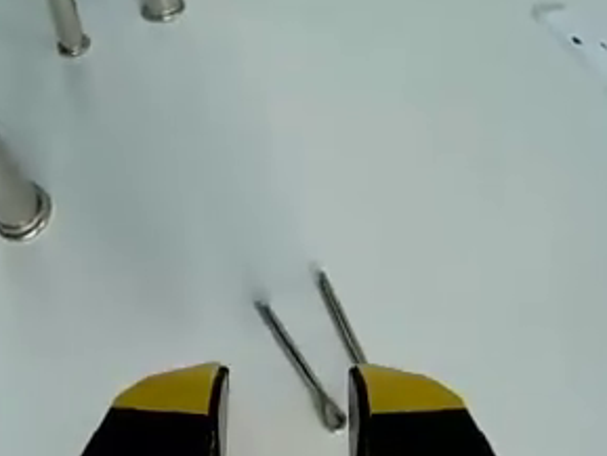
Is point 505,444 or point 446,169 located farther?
point 446,169

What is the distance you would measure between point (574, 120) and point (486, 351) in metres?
0.157

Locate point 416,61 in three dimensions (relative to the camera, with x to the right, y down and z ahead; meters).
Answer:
(0.063, -0.089, 0.225)

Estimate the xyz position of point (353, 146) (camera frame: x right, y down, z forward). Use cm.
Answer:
(2.2, -3.6, 19.2)

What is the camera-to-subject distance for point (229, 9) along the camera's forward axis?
0.740ft

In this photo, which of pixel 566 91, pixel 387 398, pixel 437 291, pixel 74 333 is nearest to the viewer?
pixel 387 398

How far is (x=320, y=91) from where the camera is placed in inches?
8.03

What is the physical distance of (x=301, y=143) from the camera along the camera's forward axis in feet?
0.619

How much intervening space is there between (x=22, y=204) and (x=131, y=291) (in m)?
0.053

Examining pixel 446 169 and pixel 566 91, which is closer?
pixel 446 169

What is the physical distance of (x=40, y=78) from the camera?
0.187 metres

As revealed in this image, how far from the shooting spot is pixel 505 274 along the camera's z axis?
17.2cm

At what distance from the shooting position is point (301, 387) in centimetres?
14.3

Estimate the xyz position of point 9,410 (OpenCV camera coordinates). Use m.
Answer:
(-0.100, 0.068, 0.121)

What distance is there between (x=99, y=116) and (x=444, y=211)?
0.518 ft

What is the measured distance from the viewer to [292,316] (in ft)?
0.507

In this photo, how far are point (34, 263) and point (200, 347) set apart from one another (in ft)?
0.235

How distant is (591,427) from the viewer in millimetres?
145

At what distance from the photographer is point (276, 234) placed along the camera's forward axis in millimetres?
168

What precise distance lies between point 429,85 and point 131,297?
0.575 ft

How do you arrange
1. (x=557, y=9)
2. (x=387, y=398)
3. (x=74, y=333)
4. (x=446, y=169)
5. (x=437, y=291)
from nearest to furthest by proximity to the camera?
(x=387, y=398)
(x=74, y=333)
(x=437, y=291)
(x=446, y=169)
(x=557, y=9)

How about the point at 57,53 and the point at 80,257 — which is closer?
the point at 80,257

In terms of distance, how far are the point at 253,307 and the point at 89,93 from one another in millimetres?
128
